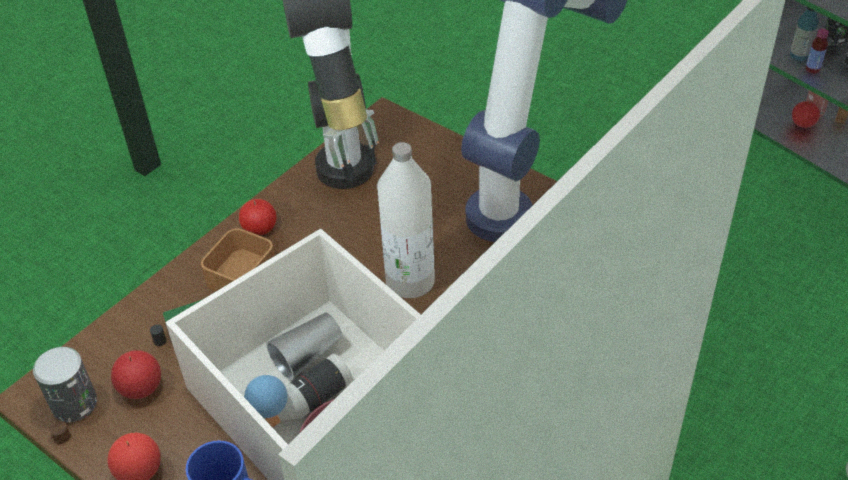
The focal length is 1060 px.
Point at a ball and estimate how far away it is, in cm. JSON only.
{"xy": [266, 395], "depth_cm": 161.4}
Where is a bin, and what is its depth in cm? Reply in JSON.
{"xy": [234, 257], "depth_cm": 196.4}
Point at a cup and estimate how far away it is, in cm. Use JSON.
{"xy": [303, 344], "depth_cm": 173.1}
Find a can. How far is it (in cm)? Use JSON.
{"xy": [65, 384], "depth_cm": 165.2}
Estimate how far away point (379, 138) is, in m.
2.192
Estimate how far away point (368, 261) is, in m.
1.949
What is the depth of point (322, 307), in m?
1.871
